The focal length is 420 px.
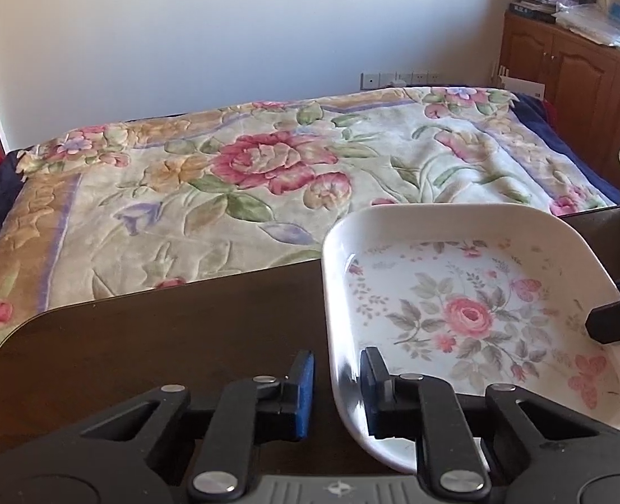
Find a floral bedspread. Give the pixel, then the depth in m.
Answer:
(254,171), 0.841 m

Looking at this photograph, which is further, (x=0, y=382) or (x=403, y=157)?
(x=403, y=157)

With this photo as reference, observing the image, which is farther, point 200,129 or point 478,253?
point 200,129

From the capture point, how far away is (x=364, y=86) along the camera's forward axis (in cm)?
188.0

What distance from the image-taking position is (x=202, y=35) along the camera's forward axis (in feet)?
5.17

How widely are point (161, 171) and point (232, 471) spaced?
88.8 centimetres

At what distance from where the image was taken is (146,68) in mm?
1597

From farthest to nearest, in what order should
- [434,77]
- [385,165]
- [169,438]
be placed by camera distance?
[434,77] → [385,165] → [169,438]

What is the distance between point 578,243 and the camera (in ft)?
0.61

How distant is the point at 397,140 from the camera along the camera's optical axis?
95.9cm

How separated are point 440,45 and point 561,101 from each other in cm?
65.2

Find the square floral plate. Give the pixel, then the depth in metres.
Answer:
(467, 306), 0.186 metres

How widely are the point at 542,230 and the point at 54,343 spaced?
10.53 inches

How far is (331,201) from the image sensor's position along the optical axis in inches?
29.82

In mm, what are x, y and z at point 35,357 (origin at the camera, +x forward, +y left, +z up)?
(176, 143, -53)

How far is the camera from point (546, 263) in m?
0.20

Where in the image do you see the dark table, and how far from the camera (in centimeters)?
[141, 333], 18.9 centimeters

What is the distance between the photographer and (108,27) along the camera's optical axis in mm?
1439

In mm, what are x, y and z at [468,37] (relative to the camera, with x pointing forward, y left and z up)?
(1791, -777, 1087)

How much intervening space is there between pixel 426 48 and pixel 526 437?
207.9cm
